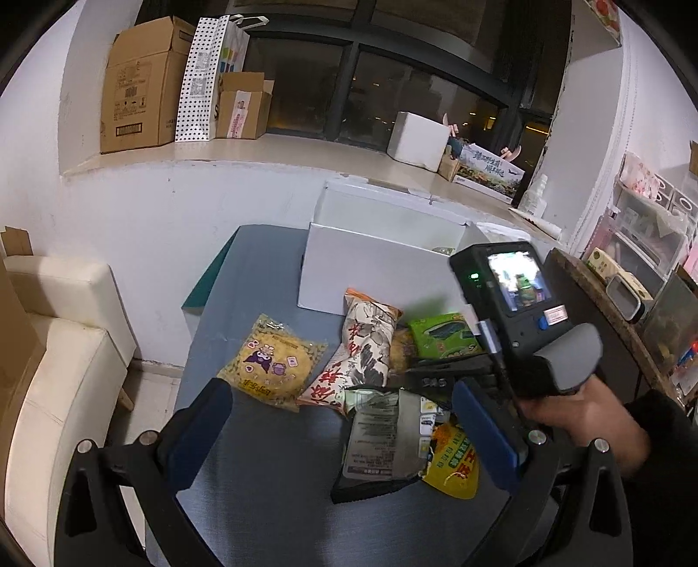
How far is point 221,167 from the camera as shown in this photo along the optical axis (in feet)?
1.372

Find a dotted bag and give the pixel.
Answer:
[205, 79]

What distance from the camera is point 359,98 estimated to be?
2.575 feet

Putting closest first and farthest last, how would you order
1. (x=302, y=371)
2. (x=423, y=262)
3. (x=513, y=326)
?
(x=513, y=326) < (x=302, y=371) < (x=423, y=262)

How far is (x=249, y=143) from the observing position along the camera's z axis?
1.915 feet

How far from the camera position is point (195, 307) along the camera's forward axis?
24.32 inches

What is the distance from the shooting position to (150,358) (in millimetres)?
739

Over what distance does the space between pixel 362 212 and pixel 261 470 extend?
0.424 m

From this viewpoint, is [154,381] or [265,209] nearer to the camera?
[265,209]

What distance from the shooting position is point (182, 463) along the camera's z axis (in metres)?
0.061

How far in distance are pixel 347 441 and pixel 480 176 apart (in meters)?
0.922

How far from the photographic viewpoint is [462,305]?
34.0cm

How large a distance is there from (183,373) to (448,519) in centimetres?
29.8

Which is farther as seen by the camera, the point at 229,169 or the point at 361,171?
the point at 361,171

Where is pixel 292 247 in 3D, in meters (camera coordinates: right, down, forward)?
(-0.091, -0.096, 0.463)

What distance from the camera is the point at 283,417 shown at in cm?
22.9

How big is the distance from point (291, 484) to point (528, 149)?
1292 millimetres

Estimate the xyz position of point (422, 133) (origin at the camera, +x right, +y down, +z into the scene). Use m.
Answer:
(0.255, -0.553, 0.727)
